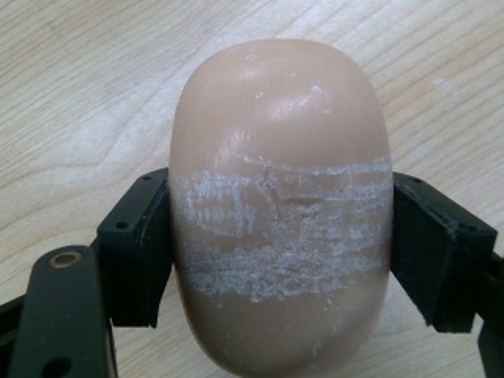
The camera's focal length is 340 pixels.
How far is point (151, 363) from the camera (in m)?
0.143
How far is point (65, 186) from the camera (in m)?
0.135
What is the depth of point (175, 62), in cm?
12.8
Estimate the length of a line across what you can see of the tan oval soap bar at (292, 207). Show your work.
Physical size ≈ 4.8 cm
Edge pixels: (172, 207), (391, 207)
Size in the image = 391 - 172 = 219 px
